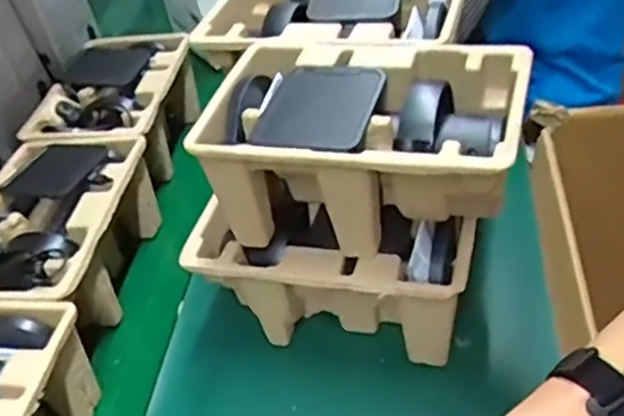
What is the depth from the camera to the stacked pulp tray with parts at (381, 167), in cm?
53.9
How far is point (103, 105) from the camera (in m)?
0.784
